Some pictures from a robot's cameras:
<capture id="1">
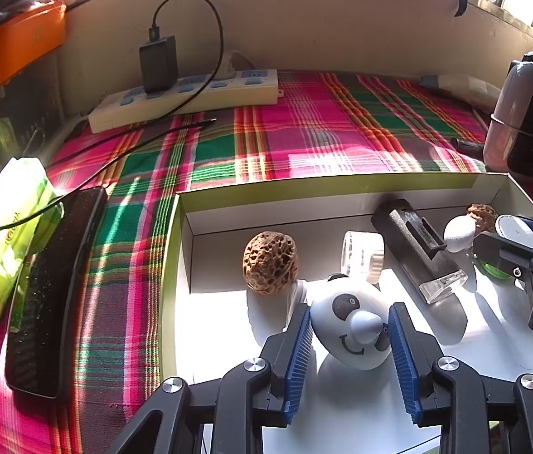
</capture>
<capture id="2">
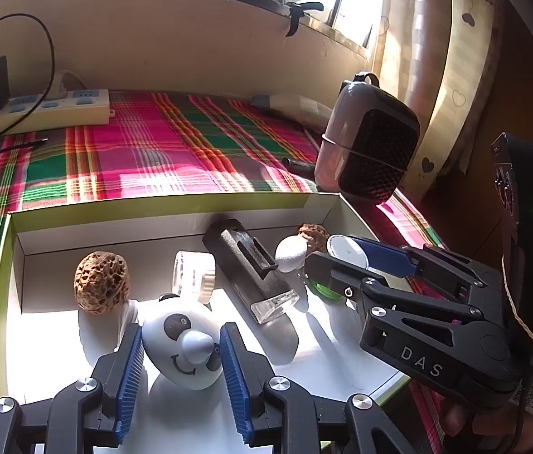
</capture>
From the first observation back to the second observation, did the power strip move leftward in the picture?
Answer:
yes
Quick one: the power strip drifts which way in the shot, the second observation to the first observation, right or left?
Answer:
right
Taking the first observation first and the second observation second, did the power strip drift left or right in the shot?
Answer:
left
